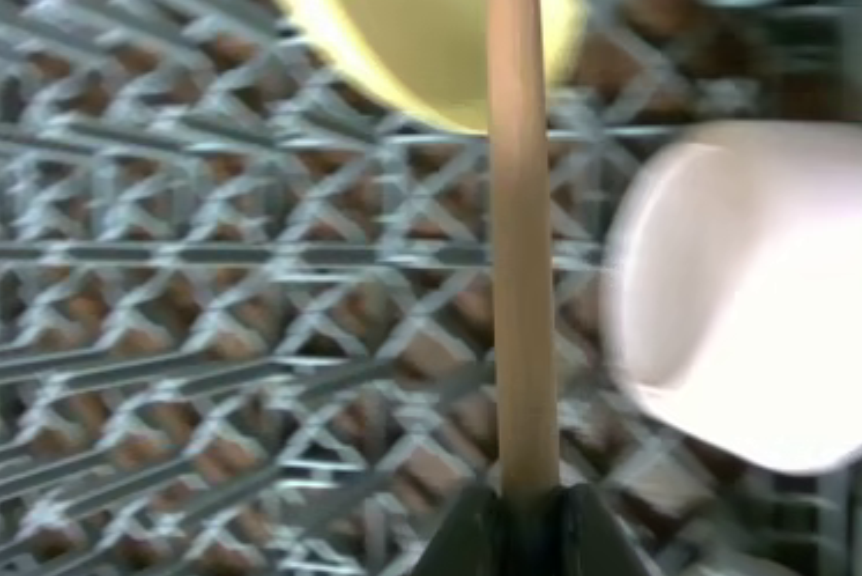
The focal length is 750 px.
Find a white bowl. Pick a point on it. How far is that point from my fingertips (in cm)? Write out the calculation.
Where the fingertips would meet: pixel (511, 530), depth ≈ 9.5 cm
White bowl: pixel (773, 294), depth ≈ 20.4 cm
Ahead = object depth − fingertip depth = 20.4 − 9.5 = 10.9 cm
Right of the fingertips ≈ 7.0 cm
Down from the fingertips ≈ -2.5 cm
Total distance = √(ahead² + right² + down²) = √(10.9² + 7.0² + (-2.5)²) = 13.2 cm
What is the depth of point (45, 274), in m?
0.400
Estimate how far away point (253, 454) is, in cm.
37.0
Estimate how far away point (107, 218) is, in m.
0.388
